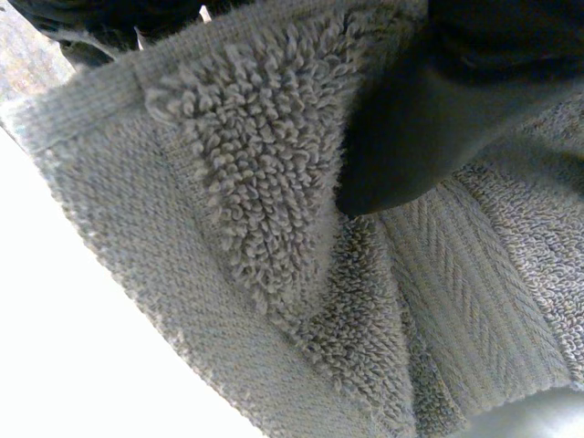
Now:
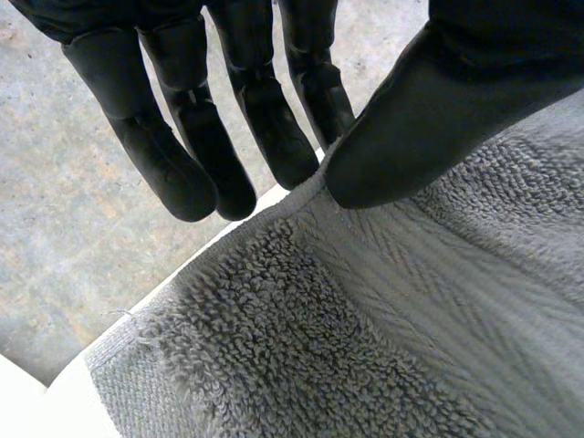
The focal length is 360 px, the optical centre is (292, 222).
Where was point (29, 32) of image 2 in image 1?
out of view
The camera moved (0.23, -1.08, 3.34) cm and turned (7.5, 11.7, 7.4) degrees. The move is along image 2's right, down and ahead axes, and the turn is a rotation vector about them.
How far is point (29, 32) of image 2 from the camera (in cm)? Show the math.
In image 1: out of view, so can't triangulate
Depth by eye ≈ 49.8 cm
